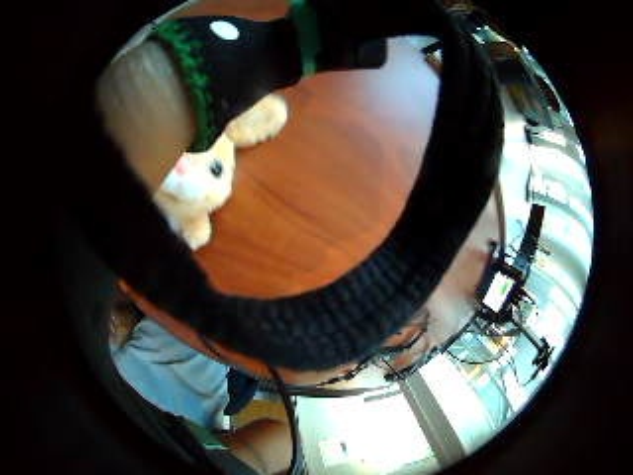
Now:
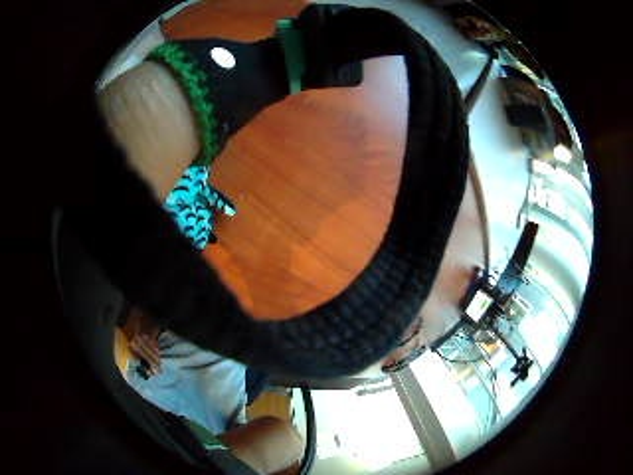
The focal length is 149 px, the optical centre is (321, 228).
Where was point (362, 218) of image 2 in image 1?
[313, 139]
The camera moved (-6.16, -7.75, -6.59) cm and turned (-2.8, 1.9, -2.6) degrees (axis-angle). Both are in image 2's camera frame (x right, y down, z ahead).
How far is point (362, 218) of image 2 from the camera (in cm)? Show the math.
In image 1: (313, 139)
Lens distortion: too large to triangulate
Depth: about 18.9 cm
